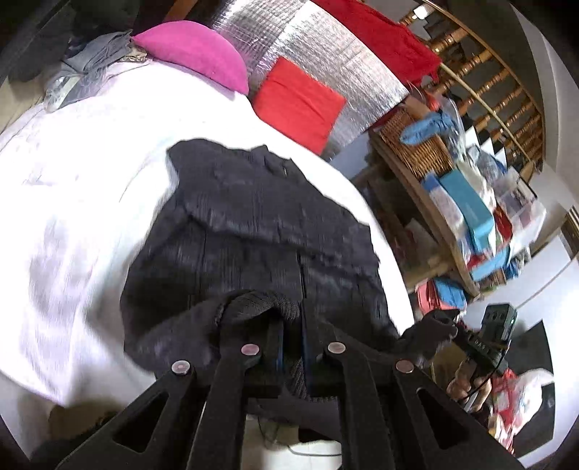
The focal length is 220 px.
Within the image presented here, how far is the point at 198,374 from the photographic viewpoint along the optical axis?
6.6 cm

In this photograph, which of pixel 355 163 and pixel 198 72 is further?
pixel 355 163

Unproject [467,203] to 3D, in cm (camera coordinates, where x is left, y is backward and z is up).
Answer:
(-70.3, -64.7, 17.5)

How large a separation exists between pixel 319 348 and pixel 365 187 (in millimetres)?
1420

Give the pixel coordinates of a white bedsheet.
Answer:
(91, 181)

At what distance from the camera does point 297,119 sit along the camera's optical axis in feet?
2.717

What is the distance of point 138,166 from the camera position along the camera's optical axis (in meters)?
0.299

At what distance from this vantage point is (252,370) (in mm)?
69

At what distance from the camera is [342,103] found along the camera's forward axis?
912 millimetres

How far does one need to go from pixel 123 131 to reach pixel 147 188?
188 mm

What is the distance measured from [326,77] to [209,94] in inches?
25.64

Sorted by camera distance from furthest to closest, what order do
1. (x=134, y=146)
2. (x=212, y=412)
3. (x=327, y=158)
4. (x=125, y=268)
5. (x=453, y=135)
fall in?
(x=327, y=158), (x=453, y=135), (x=134, y=146), (x=125, y=268), (x=212, y=412)

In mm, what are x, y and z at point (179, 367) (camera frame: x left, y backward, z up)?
(39, -64, -43)

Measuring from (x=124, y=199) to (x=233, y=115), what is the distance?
44.5 cm

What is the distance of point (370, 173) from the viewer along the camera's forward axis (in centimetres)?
127.0

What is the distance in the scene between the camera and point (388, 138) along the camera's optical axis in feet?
2.889

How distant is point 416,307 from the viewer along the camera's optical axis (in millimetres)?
1136

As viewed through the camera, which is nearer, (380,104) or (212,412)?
(212,412)
